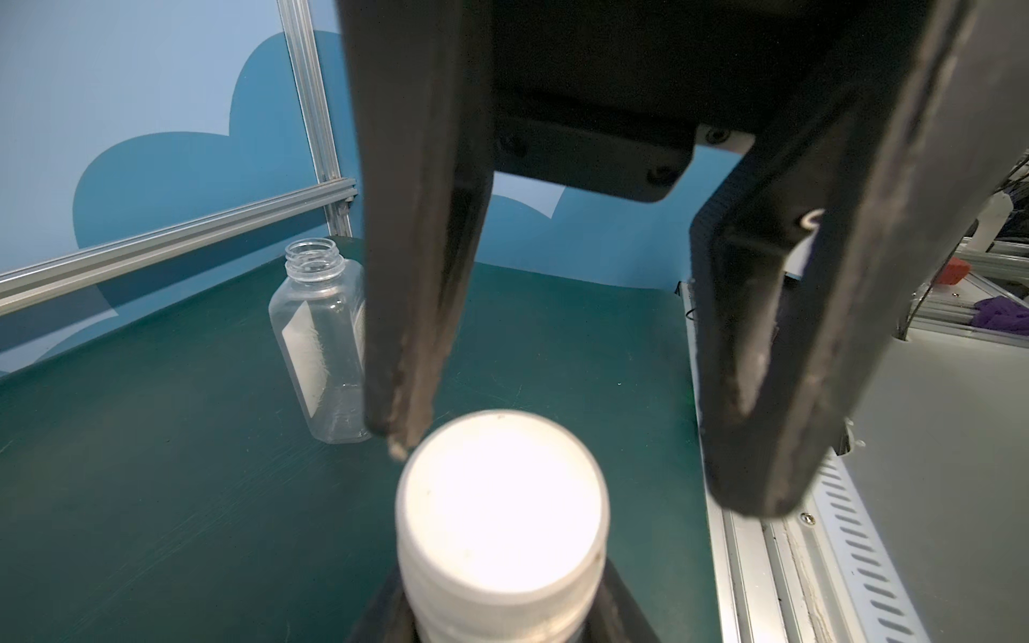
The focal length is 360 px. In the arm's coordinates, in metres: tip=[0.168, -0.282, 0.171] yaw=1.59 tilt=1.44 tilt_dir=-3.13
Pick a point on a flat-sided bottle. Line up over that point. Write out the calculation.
Flat-sided bottle: pixel (320, 344)
Spot straight below the gripper: (508, 554)
Offset right in the image: about -0.135 m
Offset up in the image: about 0.169 m
Image right, in the arm's axes = (cos(yaw), sin(yaw)) = (cos(1.59), sin(1.59)) = (-0.019, 1.000)
Image up, in the arm's axes = (-sin(yaw), cos(yaw)) = (-1.000, -0.019)
Move = offset right * image right + offset up * image up = -0.135 * (-0.019, 1.000) + 0.169 * (-1.000, -0.019) = (-0.166, -0.138) m
Goal = tip + move = (0.168, -0.282) + (-0.166, -0.138) = (0.002, -0.420) m
Length of the move = sqrt((-0.166)^2 + (-0.138)^2) = 0.216 m
Lined up before the move (within 0.02 m)? 0.216 >= 0.02, so no
